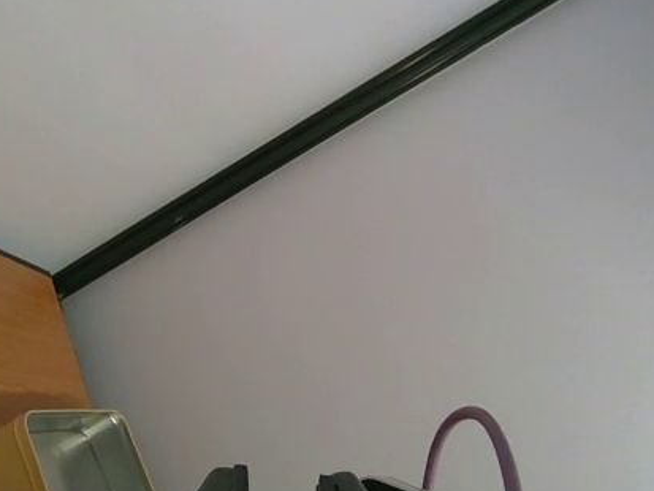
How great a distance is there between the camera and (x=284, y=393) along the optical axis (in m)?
0.777

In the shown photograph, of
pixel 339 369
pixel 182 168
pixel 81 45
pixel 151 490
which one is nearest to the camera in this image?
pixel 81 45

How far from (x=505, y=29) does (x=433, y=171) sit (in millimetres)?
223

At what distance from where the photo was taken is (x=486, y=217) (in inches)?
31.30

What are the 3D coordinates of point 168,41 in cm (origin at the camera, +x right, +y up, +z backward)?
(-16.8, 21.5, -65.8)

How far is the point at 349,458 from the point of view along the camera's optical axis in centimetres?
73.1

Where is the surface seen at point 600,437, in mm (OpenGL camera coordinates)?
(295, -208, -678)

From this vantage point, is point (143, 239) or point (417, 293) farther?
point (143, 239)

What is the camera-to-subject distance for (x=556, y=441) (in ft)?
2.255

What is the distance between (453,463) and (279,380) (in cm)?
23.3

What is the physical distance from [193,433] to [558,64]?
0.673m

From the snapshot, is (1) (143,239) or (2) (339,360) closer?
(2) (339,360)

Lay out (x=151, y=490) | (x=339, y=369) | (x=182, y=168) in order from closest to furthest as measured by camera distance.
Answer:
1. (x=151, y=490)
2. (x=339, y=369)
3. (x=182, y=168)

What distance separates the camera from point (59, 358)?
2.459ft

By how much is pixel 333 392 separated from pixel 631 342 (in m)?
0.341

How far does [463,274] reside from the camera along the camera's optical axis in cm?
77.7

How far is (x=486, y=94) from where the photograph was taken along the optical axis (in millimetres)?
851

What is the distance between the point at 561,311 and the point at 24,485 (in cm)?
59.5

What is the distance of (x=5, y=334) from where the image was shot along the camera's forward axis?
672 mm

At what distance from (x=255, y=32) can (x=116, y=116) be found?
0.185 metres

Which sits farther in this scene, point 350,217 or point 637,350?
point 350,217

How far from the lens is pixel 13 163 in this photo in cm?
68.6

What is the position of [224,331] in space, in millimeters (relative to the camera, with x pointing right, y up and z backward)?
(-139, -117, -825)
